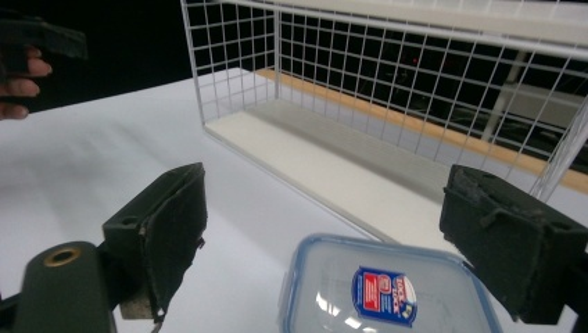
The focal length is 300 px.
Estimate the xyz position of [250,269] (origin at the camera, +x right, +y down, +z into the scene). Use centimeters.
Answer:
(-3.7, 8.9, 26.0)

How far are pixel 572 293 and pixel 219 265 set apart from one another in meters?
0.243

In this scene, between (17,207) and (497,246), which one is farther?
(17,207)

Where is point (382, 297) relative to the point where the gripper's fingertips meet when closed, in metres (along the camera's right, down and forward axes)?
(0.045, 0.074, 0.071)

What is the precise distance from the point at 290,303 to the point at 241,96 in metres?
0.441

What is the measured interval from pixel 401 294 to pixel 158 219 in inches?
6.69

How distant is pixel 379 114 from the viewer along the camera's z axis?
50.3 cm

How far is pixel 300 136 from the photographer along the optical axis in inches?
16.89

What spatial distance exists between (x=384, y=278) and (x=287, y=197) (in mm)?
164

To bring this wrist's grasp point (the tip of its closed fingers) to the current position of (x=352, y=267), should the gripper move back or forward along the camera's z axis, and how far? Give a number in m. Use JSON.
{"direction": "forward", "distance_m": 0.091}

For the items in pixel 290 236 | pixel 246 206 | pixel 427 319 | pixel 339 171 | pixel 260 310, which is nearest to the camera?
pixel 427 319

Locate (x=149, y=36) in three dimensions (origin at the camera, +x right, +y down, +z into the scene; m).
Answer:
(-0.353, -0.317, 0.733)

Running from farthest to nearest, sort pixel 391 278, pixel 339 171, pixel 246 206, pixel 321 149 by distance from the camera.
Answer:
pixel 321 149 → pixel 339 171 → pixel 246 206 → pixel 391 278

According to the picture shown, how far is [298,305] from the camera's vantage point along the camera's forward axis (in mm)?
179

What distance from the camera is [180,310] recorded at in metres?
0.228

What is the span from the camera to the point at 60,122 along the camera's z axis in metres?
0.483

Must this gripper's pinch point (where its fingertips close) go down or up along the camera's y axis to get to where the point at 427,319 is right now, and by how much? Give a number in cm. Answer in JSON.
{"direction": "down", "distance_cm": 8.2}

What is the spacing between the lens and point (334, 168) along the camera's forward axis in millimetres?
365

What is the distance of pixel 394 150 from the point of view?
0.400 meters

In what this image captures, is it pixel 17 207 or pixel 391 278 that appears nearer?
pixel 391 278

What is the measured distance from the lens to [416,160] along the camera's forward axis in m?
0.381

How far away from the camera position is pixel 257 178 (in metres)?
0.370

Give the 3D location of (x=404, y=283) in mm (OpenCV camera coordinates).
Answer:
(71, 75, 192)

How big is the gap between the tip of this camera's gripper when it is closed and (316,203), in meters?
0.220

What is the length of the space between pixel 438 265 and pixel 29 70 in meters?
0.410

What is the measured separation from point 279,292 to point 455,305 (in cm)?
12.7
